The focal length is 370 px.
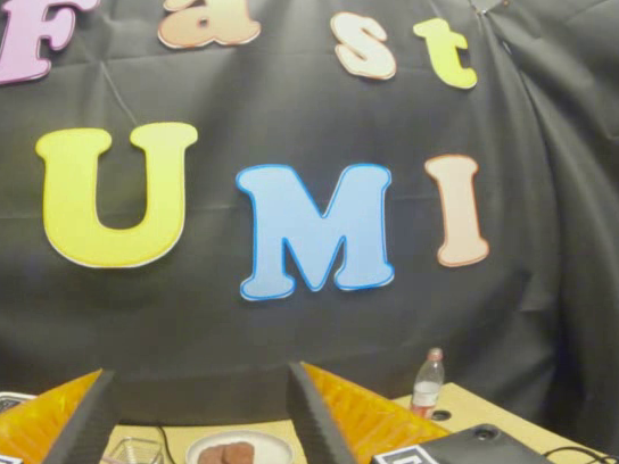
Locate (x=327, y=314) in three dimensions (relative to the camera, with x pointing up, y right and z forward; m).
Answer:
(-0.223, 0.050, 0.861)

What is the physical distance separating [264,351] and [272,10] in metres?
1.03

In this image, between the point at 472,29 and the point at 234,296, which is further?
the point at 472,29

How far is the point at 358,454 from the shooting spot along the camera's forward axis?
0.285 ft

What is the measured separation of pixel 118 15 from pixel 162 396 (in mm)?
1135

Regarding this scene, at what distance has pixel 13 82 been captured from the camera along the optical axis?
2.008 ft

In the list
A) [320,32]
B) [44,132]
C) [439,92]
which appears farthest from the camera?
[439,92]

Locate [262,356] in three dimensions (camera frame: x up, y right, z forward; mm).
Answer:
(-331, -94, 805)

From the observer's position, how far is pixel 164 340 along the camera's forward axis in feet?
2.39

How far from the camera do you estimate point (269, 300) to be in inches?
32.13

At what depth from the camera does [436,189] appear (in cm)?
99.4

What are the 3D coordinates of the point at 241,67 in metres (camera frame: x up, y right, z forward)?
(0.470, -0.146, 0.823)

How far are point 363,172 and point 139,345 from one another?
0.72 m

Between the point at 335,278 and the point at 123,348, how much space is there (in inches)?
20.74

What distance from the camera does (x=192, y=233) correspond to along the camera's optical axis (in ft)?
2.50

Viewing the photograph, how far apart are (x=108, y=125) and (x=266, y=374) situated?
0.77m

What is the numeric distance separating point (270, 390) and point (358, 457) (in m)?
0.82

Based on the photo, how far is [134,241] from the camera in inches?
27.81

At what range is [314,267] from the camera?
86.1 cm

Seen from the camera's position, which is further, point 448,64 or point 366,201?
point 448,64

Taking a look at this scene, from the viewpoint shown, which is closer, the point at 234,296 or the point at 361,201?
the point at 234,296

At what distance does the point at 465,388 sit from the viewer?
39.65 inches

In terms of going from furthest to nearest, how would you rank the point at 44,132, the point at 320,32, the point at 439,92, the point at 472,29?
the point at 472,29
the point at 439,92
the point at 320,32
the point at 44,132
